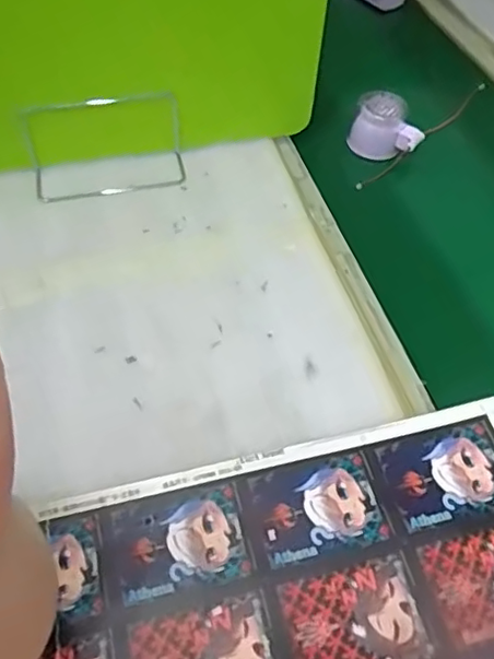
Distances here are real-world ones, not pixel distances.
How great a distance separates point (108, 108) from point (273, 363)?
0.295 metres

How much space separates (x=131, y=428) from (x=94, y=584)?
0.105 metres

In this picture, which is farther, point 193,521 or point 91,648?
point 193,521

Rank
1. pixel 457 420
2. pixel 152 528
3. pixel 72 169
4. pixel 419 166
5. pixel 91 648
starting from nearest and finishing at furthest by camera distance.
pixel 91 648 < pixel 152 528 < pixel 457 420 < pixel 72 169 < pixel 419 166

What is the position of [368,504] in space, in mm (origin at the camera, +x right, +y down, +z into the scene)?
(80, 113, 437)

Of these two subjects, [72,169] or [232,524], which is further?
[72,169]

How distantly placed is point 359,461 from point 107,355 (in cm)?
20.4

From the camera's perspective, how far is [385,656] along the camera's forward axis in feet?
1.286

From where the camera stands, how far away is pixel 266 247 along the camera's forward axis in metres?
0.569

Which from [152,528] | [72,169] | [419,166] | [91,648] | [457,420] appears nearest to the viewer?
[91,648]

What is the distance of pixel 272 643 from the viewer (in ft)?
1.286

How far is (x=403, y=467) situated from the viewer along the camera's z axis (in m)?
0.452

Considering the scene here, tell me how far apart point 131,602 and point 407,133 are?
52.5 cm

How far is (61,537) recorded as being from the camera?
414 millimetres

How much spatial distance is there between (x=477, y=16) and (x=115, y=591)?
2.959 ft

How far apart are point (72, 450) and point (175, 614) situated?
131 mm

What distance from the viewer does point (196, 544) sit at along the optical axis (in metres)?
0.417

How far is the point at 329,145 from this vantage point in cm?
97.7

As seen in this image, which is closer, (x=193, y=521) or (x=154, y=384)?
(x=193, y=521)

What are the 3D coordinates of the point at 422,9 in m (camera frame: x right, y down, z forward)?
(0.268, -0.489, 0.921)

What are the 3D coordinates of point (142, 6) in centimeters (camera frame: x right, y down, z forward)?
(-9.3, -28.9, 52.8)

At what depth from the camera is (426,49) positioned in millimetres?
924

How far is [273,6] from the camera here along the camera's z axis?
23.80 inches
